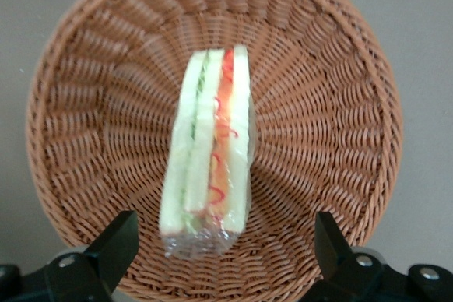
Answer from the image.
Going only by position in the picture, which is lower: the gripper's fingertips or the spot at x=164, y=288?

The spot at x=164, y=288

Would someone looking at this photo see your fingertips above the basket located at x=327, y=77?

No

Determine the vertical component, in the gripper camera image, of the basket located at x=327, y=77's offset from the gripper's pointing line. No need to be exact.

71 mm up

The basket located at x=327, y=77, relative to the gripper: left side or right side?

Right

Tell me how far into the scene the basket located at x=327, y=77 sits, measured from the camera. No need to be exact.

275 mm

